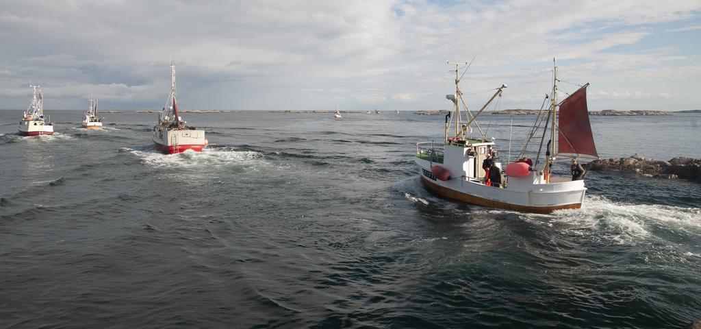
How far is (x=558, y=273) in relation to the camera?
14648mm

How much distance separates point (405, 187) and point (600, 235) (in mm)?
14844

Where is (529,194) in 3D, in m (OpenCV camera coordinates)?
(10.10, 1.68, 22.11)

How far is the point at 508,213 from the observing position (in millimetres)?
22859

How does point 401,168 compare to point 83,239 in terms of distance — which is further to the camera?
point 401,168

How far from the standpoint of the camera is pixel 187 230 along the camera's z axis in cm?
1984

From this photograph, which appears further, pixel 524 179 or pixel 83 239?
pixel 524 179

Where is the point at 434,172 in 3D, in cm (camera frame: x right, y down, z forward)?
(579, 54, 2705)

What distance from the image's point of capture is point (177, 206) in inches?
976

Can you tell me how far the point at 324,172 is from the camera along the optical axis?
1548 inches

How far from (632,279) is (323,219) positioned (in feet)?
46.6

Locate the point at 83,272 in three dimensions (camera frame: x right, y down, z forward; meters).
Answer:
(-9.93, 4.01, 14.56)

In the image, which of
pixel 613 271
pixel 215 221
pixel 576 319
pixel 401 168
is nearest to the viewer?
pixel 576 319

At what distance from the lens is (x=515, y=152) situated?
58.1 metres

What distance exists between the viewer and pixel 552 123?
72.9ft

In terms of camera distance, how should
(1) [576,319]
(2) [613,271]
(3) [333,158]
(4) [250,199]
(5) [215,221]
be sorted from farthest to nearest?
(3) [333,158] → (4) [250,199] → (5) [215,221] → (2) [613,271] → (1) [576,319]

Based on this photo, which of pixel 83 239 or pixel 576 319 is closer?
pixel 576 319

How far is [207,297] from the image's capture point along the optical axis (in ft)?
41.7

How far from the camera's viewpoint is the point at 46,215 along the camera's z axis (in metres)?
22.1

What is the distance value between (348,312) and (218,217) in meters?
13.0

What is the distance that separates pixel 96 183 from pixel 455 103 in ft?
95.1

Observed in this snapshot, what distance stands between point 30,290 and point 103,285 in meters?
2.23

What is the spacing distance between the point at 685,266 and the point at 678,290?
2729 mm
